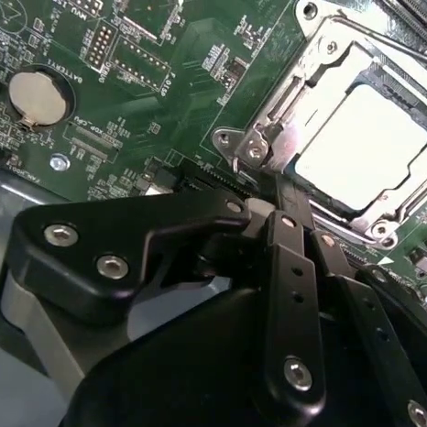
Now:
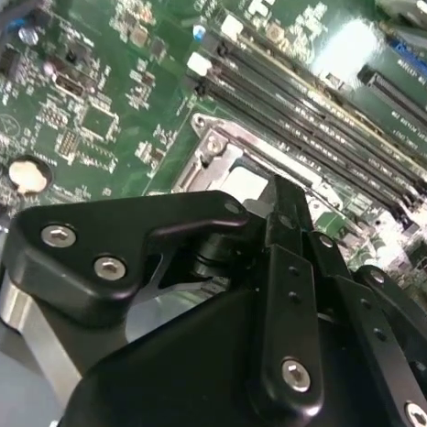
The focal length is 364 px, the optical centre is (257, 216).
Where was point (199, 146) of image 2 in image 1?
[305, 50]
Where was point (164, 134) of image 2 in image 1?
[251, 31]
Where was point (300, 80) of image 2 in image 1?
out of view
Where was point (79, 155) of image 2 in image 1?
[116, 66]
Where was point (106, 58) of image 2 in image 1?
out of view
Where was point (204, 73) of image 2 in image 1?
out of view
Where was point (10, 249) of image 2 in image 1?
on the gripper
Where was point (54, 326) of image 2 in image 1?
on the gripper
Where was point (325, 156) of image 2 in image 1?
out of view
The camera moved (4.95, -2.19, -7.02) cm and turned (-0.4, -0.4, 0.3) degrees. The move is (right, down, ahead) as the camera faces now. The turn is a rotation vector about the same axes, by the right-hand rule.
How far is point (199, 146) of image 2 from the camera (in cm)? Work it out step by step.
Match in image 1: (305, 50)
Lens distortion: small
With the camera's turn undone = (305, 50) rotated by (0.4, 0.4, -0.3) degrees = (307, 47)
Parallax in x = 307 − 199 = 108 px
Pixels from centre = 307 − 257 = 50 px
Depth = (focal length × move right − pixels from centre × move ahead) ÷ parallax = (364 × 4.95 − 50 × (-7.02)) ÷ 108 = (1801.8 − (-351)) ÷ 108 = 2152.8 ÷ 108 = 19.9 cm
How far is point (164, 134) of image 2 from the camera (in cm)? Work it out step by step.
Match in image 1: (251, 31)
Lens distortion: small
With the camera's turn undone = (251, 31) rotated by (0.4, 0.4, -0.3) degrees = (253, 28)
Parallax in y = 28 − 134 = -106 px
Pixels from centre = 28 − 216 = -188 px
Depth = (focal length × move down − pixels from centre × move ahead) ÷ parallax = (364 × (-2.19) − (-188) × (-7.02)) ÷ (-106) = (-797.16 − 1319.76) ÷ (-106) = -2116.92 ÷ (-106) = 20.0 cm
